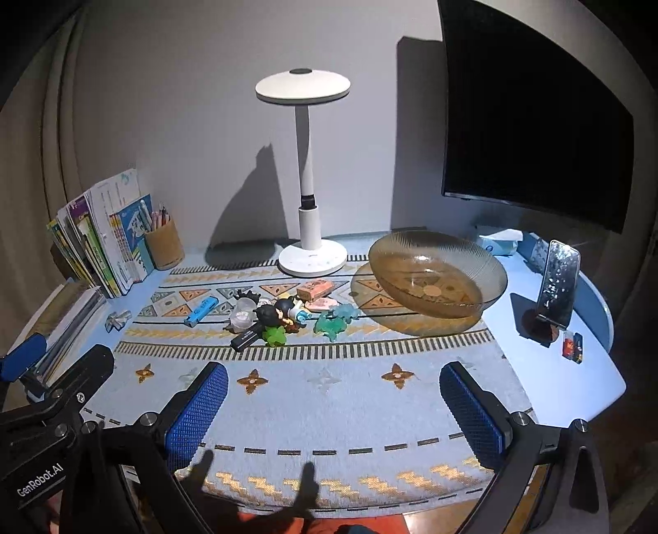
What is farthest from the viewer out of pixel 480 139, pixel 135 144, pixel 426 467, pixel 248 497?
pixel 135 144

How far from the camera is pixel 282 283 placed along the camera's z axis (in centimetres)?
51.4

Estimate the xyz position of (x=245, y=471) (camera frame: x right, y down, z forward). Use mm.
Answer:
(-96, 200, 219)

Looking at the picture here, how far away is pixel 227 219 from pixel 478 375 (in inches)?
25.90

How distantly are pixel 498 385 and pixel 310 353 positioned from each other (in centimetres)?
28.1

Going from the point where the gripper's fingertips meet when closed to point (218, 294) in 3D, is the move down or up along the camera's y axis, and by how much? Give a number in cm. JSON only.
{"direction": "up", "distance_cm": 3.1}

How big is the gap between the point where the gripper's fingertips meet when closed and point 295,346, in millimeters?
257

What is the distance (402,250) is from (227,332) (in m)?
0.390

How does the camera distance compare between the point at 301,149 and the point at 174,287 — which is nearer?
the point at 301,149

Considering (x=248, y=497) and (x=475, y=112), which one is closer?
(x=248, y=497)

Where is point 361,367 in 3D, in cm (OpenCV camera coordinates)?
(4.1, 10.5, 33.9)

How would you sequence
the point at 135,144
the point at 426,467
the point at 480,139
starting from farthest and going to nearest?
the point at 135,144
the point at 480,139
the point at 426,467

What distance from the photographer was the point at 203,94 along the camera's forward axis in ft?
1.357

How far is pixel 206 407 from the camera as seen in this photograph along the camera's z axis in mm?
86

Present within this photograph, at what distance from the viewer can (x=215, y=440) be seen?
0.813 feet

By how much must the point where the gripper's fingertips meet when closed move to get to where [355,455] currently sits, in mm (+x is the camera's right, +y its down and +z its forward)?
(26, 144, 108)

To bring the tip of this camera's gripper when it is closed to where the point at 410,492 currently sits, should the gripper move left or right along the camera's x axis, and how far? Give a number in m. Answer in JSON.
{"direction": "right", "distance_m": 0.081}

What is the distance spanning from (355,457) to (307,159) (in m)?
0.521

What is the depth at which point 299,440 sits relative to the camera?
0.835 ft

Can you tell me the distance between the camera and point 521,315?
0.397 m

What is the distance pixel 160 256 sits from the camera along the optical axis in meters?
0.574

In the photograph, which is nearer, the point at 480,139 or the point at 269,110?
the point at 480,139

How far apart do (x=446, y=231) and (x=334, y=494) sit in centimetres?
66.5

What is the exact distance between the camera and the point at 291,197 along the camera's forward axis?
59.4cm

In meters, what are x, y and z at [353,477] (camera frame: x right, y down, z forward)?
(0.023, 0.197, 0.215)

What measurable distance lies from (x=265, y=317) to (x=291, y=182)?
0.369 meters

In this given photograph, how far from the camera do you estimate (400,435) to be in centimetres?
25.2
